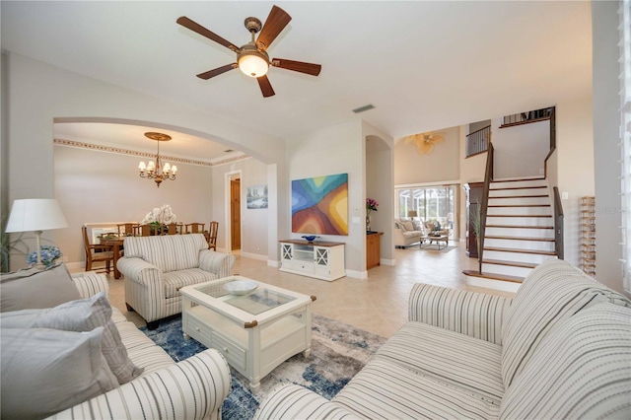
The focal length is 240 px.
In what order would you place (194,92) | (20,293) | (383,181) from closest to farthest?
(20,293), (194,92), (383,181)

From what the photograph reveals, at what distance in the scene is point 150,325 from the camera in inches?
95.7

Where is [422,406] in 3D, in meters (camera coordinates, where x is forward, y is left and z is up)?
(0.93, -0.41, -0.75)

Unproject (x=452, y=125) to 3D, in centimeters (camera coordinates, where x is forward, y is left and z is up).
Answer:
(473, -265, 164)

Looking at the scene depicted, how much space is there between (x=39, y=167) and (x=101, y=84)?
3.89 feet

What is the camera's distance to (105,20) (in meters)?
2.04

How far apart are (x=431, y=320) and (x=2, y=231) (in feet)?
12.7

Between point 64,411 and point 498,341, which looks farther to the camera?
point 498,341

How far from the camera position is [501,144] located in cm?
664

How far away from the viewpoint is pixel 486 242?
447 cm

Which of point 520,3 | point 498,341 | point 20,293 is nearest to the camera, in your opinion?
point 20,293

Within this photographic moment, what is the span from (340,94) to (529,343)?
323 centimetres

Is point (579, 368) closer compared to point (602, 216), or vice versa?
point (579, 368)

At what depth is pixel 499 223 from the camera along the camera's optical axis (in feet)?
15.6

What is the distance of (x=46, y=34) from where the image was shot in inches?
86.2

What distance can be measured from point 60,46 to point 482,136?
33.3 feet

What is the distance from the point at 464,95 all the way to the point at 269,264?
466 cm

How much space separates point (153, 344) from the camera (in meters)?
1.39

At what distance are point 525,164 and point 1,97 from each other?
932cm

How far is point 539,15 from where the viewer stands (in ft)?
6.66

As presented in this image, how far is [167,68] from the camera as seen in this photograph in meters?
2.74

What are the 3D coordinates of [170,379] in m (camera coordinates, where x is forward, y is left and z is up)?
(0.85, 0.51, -0.59)

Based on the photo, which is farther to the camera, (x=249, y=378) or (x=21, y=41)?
(x=21, y=41)
